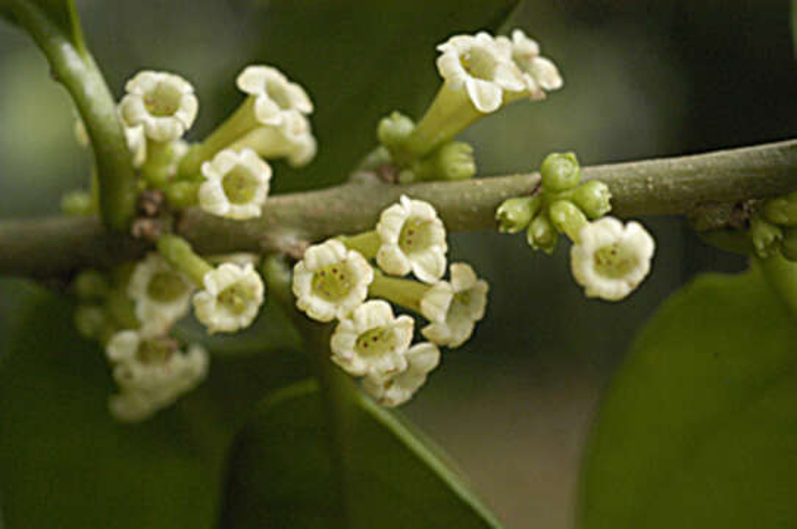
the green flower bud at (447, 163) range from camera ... 103 mm
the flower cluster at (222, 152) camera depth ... 103 mm
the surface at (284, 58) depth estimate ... 129 mm
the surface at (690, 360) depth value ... 122 mm
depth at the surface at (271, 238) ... 105 mm
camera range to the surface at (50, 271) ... 113 mm
